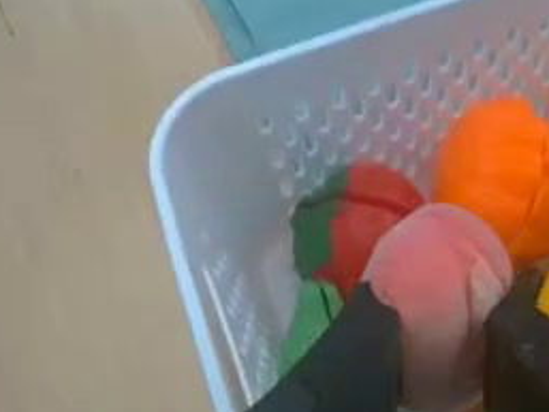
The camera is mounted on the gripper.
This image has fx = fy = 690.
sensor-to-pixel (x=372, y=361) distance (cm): 7.6
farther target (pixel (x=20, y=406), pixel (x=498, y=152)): pixel (x=20, y=406)
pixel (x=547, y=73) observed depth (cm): 21.5
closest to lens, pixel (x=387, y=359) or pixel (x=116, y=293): pixel (x=387, y=359)
